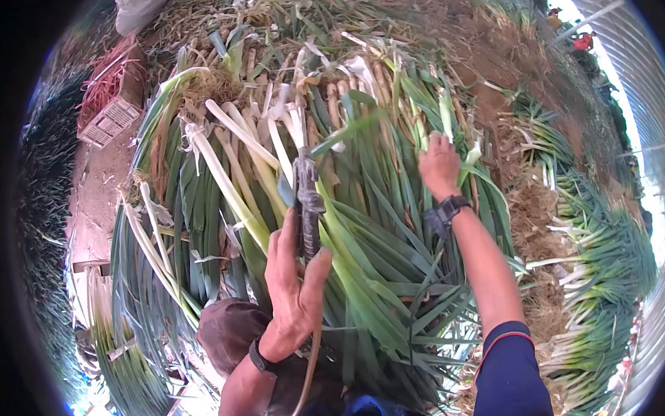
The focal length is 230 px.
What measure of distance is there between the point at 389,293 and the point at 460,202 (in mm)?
209

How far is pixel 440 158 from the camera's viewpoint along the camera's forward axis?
0.408m

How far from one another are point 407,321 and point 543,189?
1121 millimetres

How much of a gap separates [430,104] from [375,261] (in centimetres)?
48.3

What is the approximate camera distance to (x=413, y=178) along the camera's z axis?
0.544 metres

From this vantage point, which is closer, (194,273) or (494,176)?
(194,273)

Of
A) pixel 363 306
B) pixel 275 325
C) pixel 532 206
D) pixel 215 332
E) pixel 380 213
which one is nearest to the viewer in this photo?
pixel 275 325

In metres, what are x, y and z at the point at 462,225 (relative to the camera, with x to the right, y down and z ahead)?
(0.229, 0.030, 0.350)

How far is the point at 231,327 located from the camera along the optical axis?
0.296 m

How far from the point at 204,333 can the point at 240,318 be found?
0.240ft

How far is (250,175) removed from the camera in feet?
1.625

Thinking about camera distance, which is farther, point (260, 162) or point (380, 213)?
point (380, 213)

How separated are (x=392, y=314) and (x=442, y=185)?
0.259m

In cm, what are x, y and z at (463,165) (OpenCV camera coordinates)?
(33.9, -11.3, 50.7)

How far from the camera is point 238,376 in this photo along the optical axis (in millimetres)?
246

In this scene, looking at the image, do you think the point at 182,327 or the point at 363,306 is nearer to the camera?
the point at 363,306

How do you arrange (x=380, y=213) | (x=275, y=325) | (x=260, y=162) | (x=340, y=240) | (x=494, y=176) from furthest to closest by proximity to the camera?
(x=494, y=176) → (x=380, y=213) → (x=260, y=162) → (x=340, y=240) → (x=275, y=325)

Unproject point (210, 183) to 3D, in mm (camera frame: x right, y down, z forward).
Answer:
(-282, -58, 460)

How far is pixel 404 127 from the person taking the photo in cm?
58.8

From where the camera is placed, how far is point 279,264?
0.802ft

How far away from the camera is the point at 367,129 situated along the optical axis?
0.561 m

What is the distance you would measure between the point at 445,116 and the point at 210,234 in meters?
0.658

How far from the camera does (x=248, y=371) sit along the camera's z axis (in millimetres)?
245
